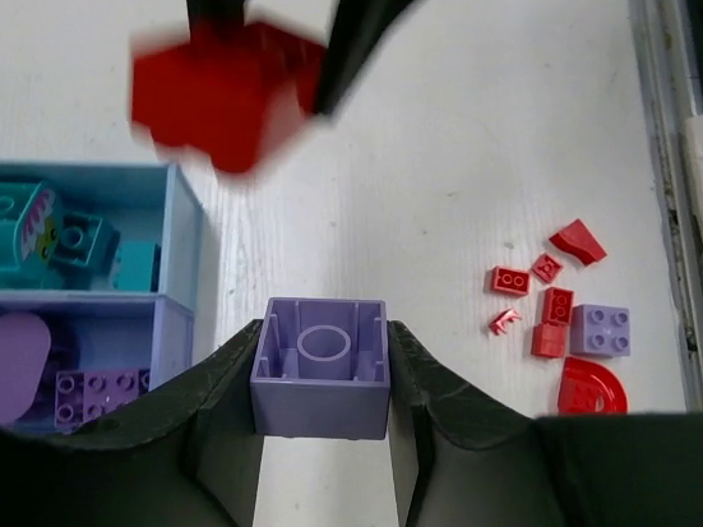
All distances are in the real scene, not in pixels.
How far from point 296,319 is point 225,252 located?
0.708 ft

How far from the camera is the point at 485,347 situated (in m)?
0.336

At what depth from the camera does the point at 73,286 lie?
0.315 metres

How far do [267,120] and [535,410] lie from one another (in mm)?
295

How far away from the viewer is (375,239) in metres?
0.347

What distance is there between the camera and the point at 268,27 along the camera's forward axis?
0.139 m

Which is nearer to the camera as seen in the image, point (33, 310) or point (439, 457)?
point (439, 457)

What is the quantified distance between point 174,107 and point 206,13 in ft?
0.111

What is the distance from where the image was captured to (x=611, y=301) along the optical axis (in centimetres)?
35.1

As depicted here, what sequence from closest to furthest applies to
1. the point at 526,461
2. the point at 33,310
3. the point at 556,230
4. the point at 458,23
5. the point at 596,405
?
the point at 526,461
the point at 33,310
the point at 596,405
the point at 556,230
the point at 458,23

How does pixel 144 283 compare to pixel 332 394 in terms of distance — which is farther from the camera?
pixel 144 283

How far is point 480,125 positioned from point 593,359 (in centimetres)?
18.4

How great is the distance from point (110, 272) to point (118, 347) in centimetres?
4.9

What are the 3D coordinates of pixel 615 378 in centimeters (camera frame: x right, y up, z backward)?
(17.4, -7.6, -32.7)

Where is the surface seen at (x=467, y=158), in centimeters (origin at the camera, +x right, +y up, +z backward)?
(8.4, 7.6, -36.6)

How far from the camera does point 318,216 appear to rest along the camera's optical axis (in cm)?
34.7

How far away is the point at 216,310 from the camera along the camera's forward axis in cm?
32.6

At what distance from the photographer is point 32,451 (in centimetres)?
4.0

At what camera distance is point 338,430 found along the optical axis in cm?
12.1

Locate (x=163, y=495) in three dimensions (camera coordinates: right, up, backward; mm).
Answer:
(-24, -30, -62)

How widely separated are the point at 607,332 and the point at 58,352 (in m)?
0.342

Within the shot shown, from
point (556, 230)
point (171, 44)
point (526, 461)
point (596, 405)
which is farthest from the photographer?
point (556, 230)

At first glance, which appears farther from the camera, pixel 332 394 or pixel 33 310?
pixel 33 310
